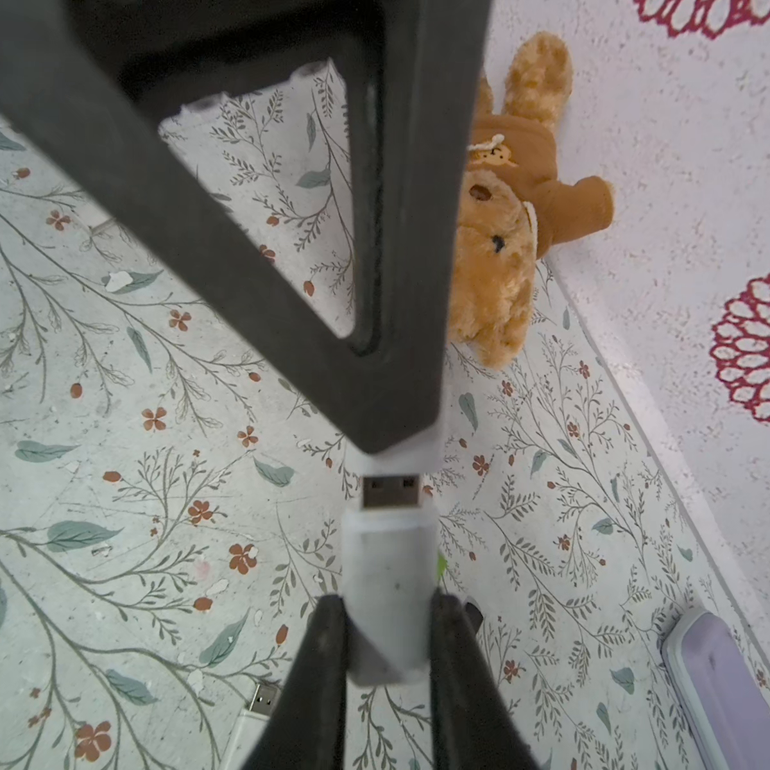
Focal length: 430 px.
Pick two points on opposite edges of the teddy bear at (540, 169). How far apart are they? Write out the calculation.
Physical size ≈ 28.6 cm
Edge pixels: (519, 352), (556, 36)
Size in the image = √((556 - 519)² + (352 - 36)²) = 318 px
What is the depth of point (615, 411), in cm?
49.6
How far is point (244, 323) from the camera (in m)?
0.06
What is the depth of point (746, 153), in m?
0.40
